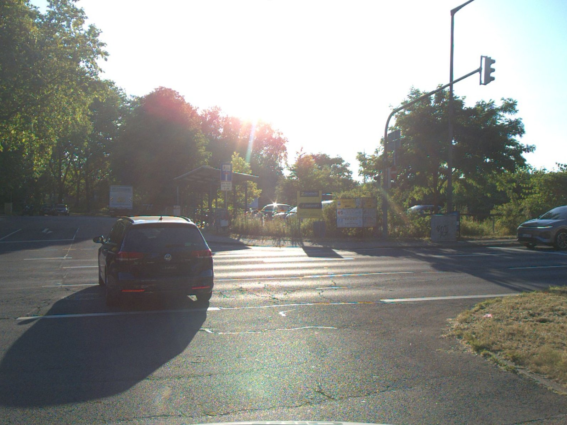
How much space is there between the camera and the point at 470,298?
10850mm

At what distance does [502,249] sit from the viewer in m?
23.5

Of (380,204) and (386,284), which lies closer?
(386,284)

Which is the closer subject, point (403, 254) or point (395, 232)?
point (403, 254)

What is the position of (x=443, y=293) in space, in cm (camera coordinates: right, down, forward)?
(322, 155, 1162)

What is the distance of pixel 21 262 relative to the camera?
18.3 meters

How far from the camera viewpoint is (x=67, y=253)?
21.7m

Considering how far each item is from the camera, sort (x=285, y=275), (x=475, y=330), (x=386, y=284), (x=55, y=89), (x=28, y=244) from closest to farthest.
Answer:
(x=475, y=330)
(x=386, y=284)
(x=285, y=275)
(x=28, y=244)
(x=55, y=89)

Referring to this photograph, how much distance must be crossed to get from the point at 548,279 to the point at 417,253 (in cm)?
789

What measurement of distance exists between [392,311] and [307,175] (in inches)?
2734

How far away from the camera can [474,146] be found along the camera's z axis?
89.1 feet

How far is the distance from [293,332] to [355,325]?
1053 mm

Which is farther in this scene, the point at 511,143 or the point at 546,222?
the point at 511,143

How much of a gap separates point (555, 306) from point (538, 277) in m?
5.56

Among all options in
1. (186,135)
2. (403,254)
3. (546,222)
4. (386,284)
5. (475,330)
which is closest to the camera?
(475,330)

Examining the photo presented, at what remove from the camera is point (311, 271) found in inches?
605

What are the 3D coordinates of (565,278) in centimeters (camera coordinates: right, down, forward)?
(676, 152, 1394)

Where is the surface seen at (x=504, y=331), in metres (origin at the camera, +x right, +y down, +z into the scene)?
(2.78, 1.43, 7.31)

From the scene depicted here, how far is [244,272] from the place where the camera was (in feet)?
50.1

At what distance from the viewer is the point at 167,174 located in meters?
63.4

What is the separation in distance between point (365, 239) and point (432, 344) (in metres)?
19.8

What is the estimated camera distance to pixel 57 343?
6.97 meters

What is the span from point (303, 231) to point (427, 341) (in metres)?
21.1
